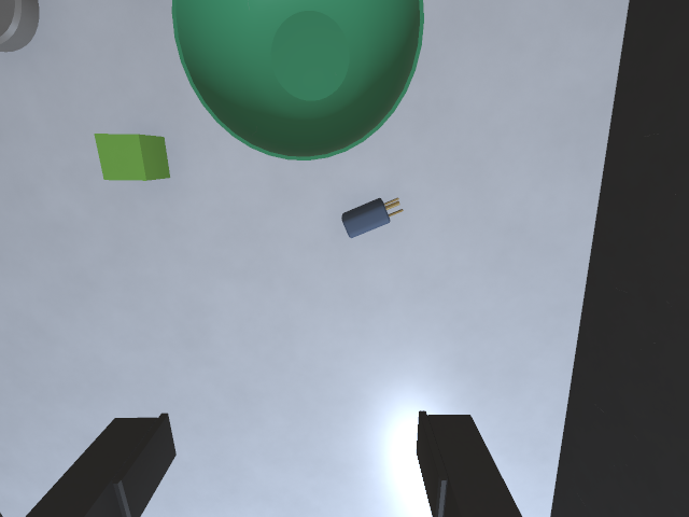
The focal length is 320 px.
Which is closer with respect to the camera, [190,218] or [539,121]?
[539,121]

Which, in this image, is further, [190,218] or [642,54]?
[642,54]

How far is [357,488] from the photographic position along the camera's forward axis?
0.483 m

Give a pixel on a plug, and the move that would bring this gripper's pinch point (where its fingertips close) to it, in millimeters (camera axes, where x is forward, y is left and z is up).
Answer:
[368,217], offset (233, -38, 90)

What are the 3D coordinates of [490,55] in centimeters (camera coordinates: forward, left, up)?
(30.4, -14.0, 19.4)

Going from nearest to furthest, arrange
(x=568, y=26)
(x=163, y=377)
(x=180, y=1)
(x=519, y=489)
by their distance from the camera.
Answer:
(x=180, y=1), (x=568, y=26), (x=163, y=377), (x=519, y=489)

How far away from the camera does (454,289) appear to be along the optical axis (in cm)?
37.8

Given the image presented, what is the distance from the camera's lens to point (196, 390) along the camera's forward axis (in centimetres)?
43.6

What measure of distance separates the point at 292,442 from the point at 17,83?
0.531 meters

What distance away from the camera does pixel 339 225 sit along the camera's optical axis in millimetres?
359

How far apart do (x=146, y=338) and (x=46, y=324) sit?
13.0 cm

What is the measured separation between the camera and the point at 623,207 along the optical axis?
1.872ft

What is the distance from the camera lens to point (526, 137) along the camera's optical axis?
32.5 centimetres

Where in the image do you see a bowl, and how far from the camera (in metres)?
(299, 68), 0.309 metres

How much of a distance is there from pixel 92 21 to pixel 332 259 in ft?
1.082

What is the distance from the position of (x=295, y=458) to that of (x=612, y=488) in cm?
67.2

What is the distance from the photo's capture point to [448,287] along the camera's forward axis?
37.8 centimetres

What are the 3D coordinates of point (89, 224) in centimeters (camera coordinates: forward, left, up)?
(36.8, 29.5, 3.9)

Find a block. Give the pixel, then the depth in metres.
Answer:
(132, 156), 0.302 metres

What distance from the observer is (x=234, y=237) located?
36.7 cm
